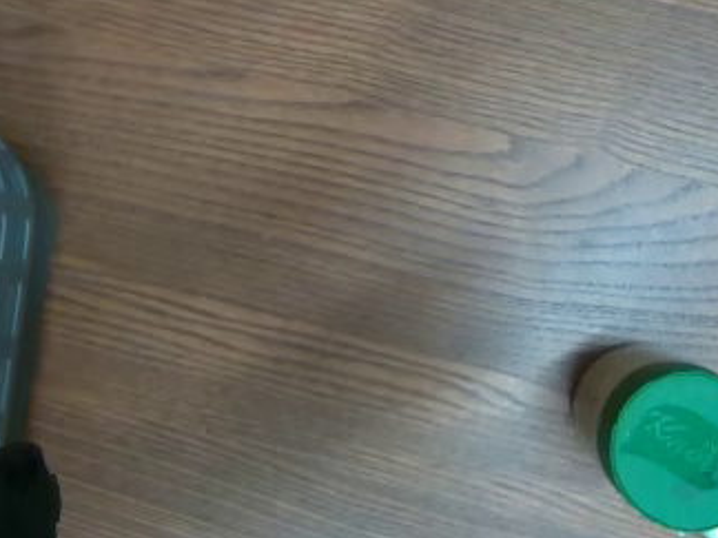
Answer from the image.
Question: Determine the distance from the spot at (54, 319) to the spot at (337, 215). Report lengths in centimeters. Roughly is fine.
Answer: 16 centimeters

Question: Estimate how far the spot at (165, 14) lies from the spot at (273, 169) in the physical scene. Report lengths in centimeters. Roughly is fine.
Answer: 10 centimeters

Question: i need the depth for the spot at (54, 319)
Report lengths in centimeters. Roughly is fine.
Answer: 40 centimeters

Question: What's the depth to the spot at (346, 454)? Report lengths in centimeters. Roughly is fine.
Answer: 39 centimeters

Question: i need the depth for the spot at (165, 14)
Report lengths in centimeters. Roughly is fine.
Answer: 40 centimeters

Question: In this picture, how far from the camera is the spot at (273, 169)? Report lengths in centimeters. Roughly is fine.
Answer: 39 centimeters

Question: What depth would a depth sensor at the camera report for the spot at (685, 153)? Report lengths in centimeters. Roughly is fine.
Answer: 36 centimeters

